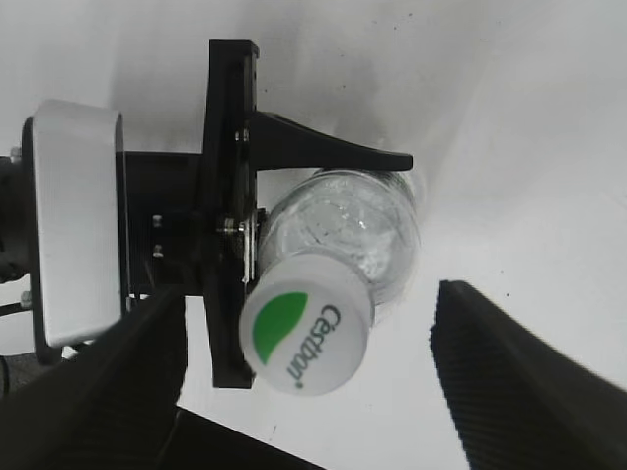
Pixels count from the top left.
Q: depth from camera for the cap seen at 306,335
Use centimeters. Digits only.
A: 11.2
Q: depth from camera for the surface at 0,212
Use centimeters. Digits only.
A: 20.8
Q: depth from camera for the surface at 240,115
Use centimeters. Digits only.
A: 21.1
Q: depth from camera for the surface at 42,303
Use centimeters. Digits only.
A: 14.5
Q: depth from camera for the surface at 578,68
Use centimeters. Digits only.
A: 23.8
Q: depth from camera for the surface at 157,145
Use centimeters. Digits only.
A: 30.7
